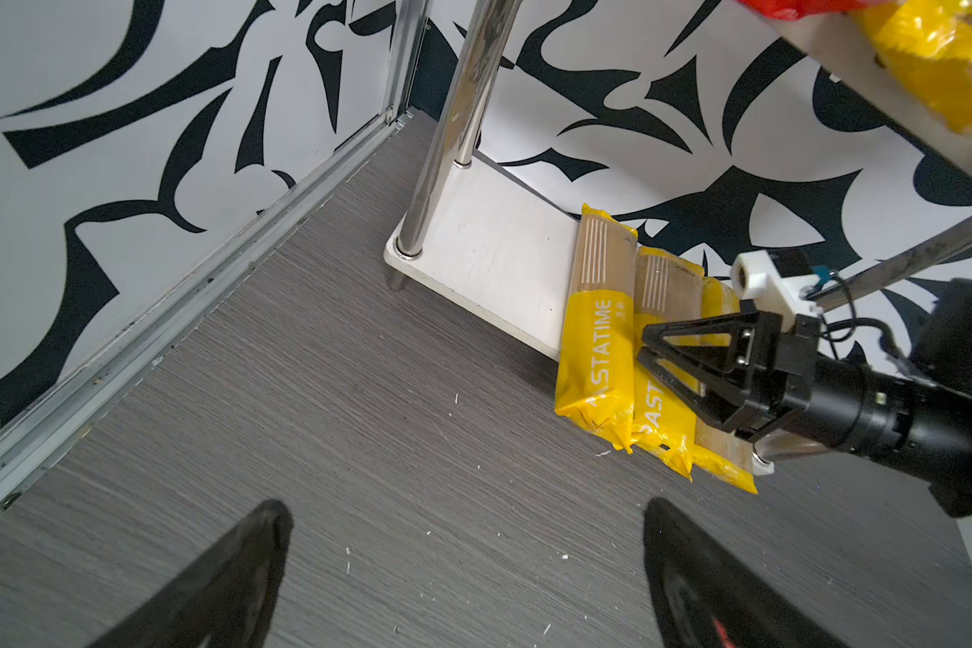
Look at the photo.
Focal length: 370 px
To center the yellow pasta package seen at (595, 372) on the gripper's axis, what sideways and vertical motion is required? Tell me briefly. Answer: You'd move 12.8 cm right and 10.7 cm down.
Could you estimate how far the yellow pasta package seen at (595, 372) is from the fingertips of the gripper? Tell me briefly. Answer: Approximately 27.4 cm.
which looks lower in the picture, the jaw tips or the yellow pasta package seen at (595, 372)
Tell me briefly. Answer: The jaw tips are lower in the picture.
